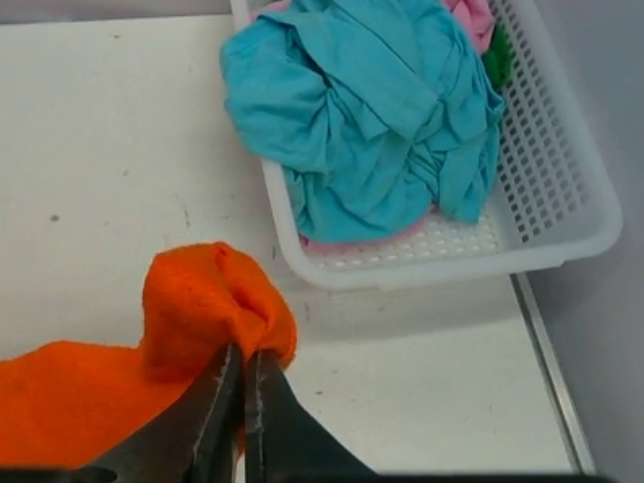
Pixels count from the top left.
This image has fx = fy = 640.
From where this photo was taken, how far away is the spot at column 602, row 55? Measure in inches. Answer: Measured from the camera, the spot at column 602, row 55 is 20.3 inches away.
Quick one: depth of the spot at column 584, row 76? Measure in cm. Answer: From the viewpoint of this photo, the spot at column 584, row 76 is 53.8 centimeters away.
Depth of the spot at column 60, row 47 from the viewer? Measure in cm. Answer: The spot at column 60, row 47 is at a depth of 60.5 centimeters.
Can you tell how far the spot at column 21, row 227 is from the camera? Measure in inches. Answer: Along the camera's viewing axis, the spot at column 21, row 227 is 20.4 inches out.
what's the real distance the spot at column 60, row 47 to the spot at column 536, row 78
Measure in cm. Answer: distance from the spot at column 60, row 47 to the spot at column 536, row 78 is roughly 43.6 centimeters
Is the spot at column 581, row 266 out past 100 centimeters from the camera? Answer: no
